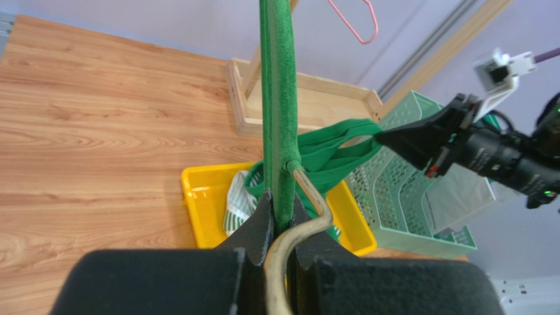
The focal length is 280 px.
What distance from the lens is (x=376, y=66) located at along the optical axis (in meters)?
1.051

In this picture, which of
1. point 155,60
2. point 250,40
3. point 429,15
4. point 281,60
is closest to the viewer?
point 281,60

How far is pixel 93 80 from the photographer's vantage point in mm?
604

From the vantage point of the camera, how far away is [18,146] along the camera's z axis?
1.540ft

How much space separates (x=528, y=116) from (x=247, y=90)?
0.749 meters

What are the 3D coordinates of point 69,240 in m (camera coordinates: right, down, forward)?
(-0.327, 0.123, 0.429)

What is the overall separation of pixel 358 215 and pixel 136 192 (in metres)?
0.462

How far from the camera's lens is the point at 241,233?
0.091 m

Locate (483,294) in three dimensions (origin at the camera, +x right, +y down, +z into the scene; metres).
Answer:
(0.022, 0.015, 0.031)

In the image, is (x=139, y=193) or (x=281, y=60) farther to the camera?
(x=139, y=193)

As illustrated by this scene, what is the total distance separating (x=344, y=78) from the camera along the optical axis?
1060mm

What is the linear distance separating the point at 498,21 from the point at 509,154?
2.421 ft

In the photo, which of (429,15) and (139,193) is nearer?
(139,193)

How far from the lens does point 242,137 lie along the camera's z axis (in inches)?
27.76

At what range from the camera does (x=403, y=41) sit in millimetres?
981

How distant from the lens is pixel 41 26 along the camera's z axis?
622mm

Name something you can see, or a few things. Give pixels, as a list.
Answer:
- green hanger (277, 98)

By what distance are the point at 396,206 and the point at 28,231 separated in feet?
2.339
